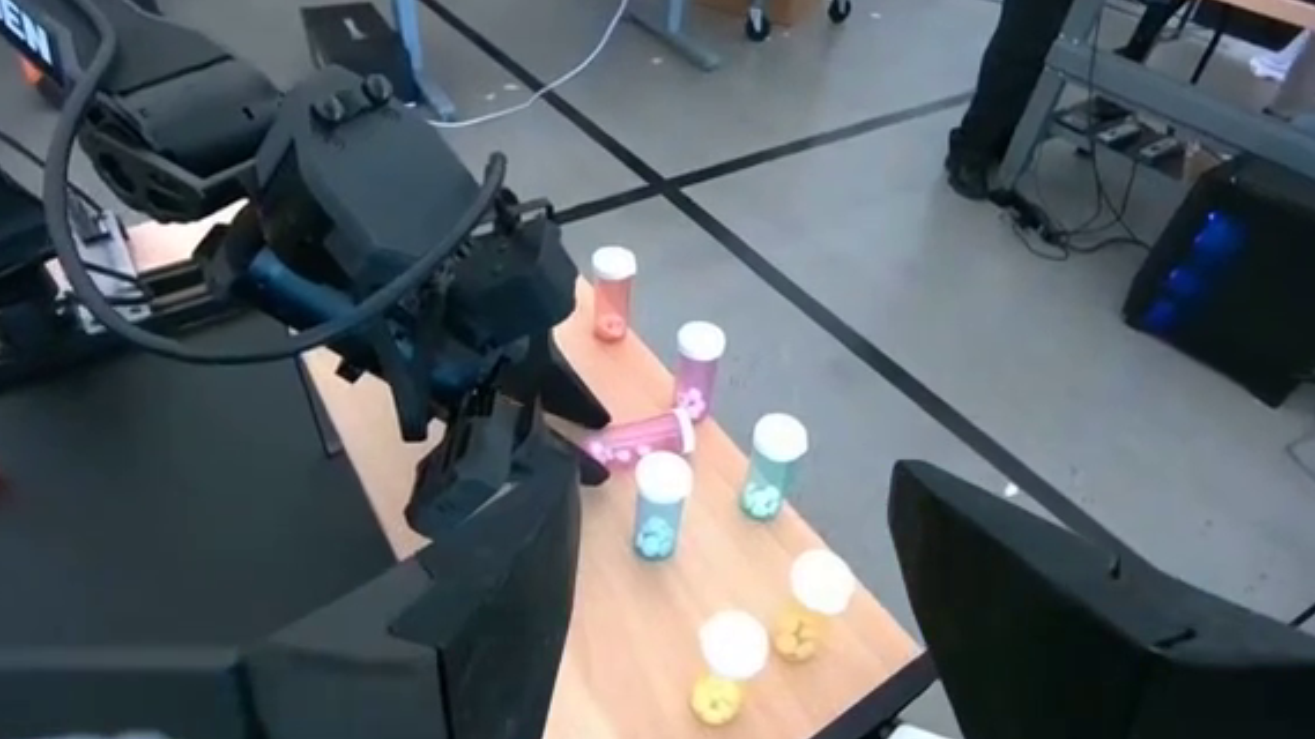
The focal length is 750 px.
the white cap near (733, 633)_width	2.7cm.
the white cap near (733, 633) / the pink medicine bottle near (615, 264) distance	24.6cm.
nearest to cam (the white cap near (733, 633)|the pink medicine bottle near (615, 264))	The white cap.
